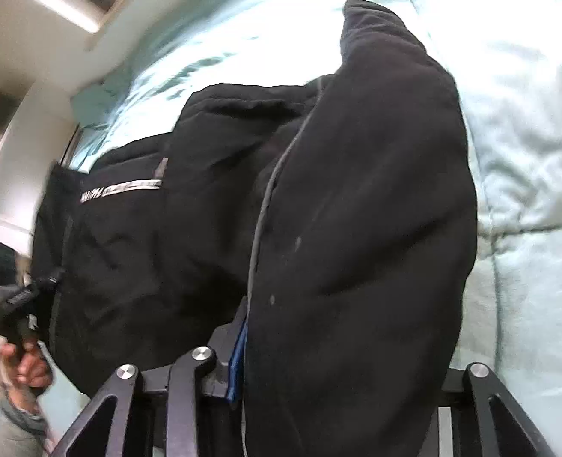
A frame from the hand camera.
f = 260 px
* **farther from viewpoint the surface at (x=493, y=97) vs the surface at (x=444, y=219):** surface at (x=493, y=97)
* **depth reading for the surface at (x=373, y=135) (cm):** 7
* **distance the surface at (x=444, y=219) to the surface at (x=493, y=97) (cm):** 19
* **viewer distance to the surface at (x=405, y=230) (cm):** 6
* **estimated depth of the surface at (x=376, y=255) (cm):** 6
